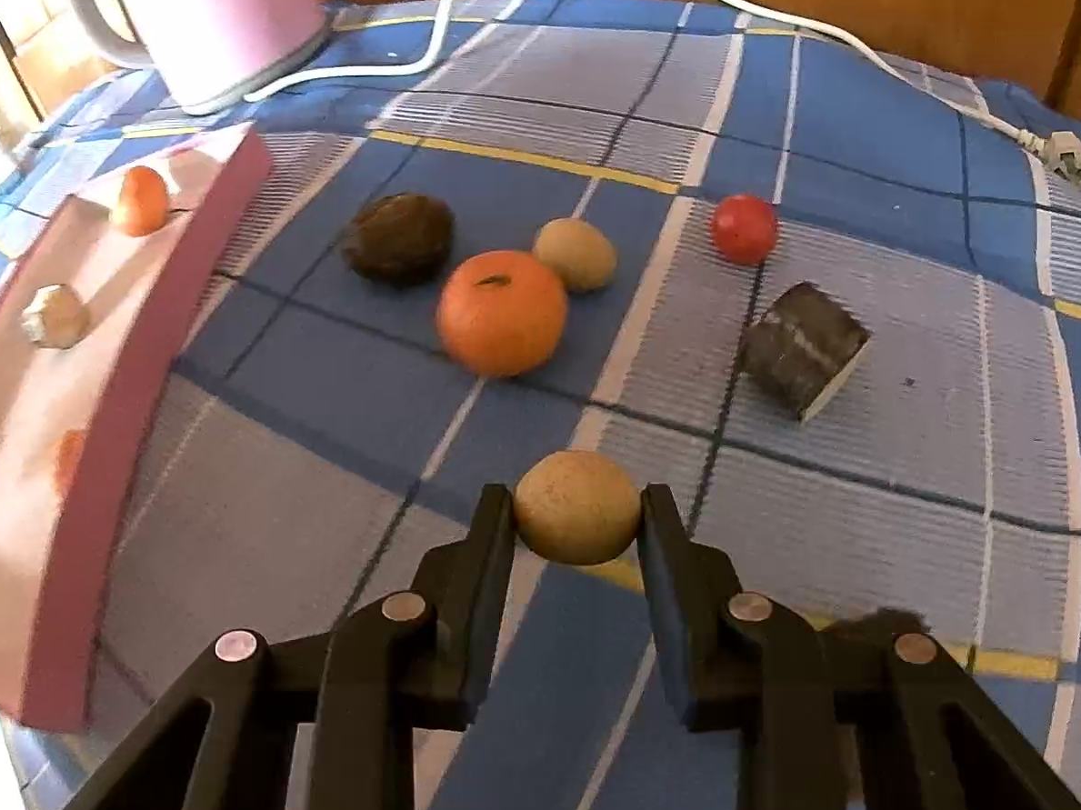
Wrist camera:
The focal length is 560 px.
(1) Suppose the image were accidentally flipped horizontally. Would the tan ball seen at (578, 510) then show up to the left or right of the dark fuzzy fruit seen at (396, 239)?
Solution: Left
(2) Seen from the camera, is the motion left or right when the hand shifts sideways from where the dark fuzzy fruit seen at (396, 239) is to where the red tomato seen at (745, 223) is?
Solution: Right
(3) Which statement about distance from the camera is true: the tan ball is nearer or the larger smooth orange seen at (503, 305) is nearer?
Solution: The tan ball is nearer
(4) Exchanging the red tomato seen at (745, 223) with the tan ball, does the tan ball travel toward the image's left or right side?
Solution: Right
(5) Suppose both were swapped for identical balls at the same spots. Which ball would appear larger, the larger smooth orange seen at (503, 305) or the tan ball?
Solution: The tan ball
